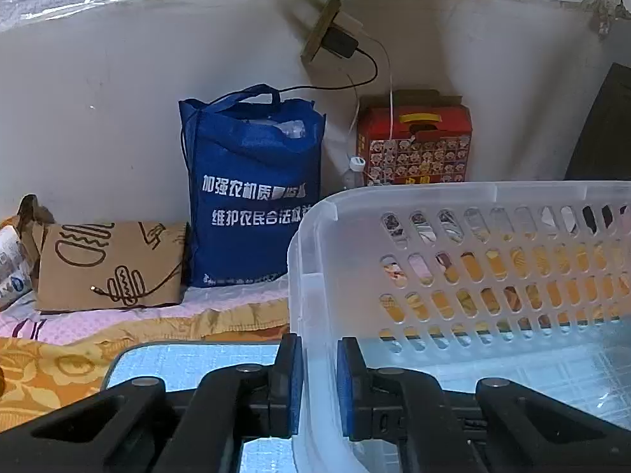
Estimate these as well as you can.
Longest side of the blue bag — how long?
36.9 centimetres
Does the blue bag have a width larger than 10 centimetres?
yes
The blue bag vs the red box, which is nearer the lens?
the blue bag
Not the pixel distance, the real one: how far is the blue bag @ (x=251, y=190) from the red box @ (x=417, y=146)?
39.3 centimetres
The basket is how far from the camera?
24.8 centimetres
